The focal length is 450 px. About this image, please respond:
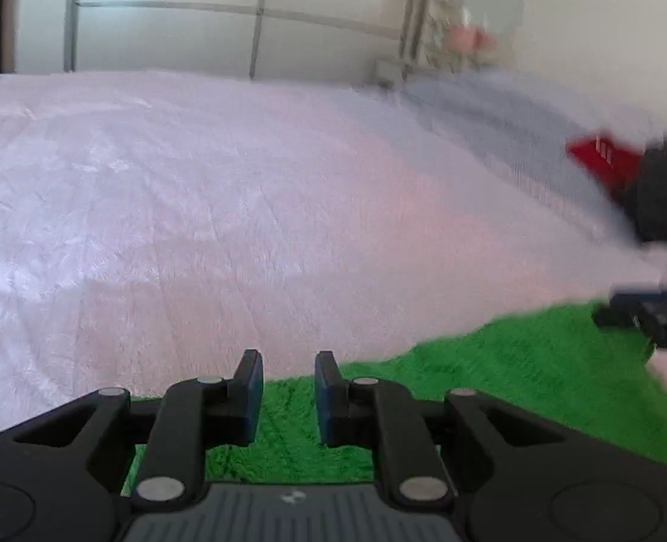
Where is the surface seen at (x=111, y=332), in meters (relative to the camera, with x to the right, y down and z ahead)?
(-0.144, 0.041, 0.271)

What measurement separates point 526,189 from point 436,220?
31.3 cm

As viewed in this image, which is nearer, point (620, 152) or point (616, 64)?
point (620, 152)

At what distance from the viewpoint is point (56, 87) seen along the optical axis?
756 millimetres

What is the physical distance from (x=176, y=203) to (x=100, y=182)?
0.101 m

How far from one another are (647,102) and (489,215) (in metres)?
1.085

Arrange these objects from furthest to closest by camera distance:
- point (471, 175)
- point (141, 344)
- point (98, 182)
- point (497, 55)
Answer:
point (497, 55) > point (471, 175) > point (98, 182) > point (141, 344)

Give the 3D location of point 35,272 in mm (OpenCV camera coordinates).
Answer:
(-233, 1, 303)

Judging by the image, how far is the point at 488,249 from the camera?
51.1cm

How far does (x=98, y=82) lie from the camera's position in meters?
0.811

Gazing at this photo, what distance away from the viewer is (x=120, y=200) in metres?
0.428

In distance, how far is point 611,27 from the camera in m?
1.206

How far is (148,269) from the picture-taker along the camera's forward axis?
344 millimetres

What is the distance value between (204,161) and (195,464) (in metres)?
0.530

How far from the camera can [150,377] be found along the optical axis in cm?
24.5

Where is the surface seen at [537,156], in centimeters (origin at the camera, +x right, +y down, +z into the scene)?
(44.2, -24.5, 89.3)

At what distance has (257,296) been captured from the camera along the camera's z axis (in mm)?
345

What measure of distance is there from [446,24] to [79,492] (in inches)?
82.89

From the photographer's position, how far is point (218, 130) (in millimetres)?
658

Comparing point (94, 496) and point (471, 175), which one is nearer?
point (94, 496)

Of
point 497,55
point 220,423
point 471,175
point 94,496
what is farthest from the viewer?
point 497,55

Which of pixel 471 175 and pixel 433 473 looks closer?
pixel 433 473

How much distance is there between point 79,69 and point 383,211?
63.56 inches
